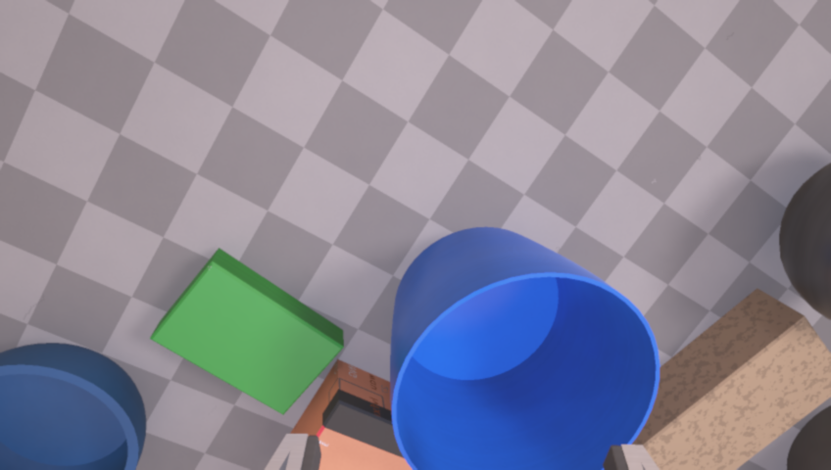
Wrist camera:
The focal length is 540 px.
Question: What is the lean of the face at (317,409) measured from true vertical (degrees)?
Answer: about 0 degrees

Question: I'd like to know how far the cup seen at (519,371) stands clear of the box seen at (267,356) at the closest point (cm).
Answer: about 1.7 cm

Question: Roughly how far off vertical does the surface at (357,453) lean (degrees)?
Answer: about 90 degrees

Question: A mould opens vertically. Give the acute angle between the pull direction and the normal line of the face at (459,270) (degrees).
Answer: about 84 degrees

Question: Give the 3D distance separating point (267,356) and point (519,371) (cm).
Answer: about 9.5 cm

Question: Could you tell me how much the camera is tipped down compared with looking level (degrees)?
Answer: about 68 degrees

